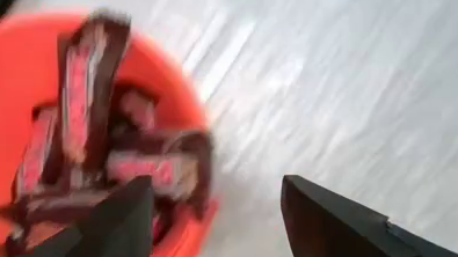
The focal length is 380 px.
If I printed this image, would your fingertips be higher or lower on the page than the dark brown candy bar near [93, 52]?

The fingertips are lower in the image.

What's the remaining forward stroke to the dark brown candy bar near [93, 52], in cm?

The gripper's remaining advance to be level with the dark brown candy bar near [93, 52] is 8.4cm.

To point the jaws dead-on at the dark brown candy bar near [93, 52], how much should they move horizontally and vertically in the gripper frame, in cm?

To center the dark brown candy bar near [93, 52] on the tool axis, the gripper moves 5.4cm left and 3.1cm up.

